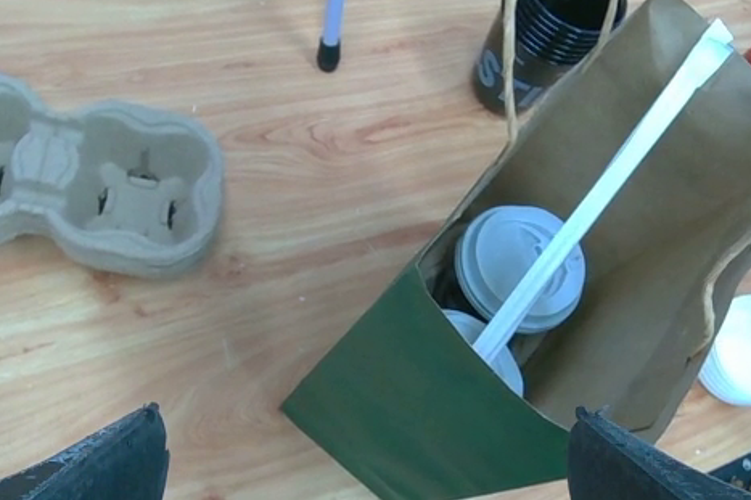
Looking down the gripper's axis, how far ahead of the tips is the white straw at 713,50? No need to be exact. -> 245 mm
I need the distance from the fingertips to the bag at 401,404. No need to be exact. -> 193 mm
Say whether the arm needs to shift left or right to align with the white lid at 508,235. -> right
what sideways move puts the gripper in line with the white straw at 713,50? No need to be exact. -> right: 168 mm
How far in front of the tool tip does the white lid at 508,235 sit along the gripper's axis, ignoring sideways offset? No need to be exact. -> 264 mm
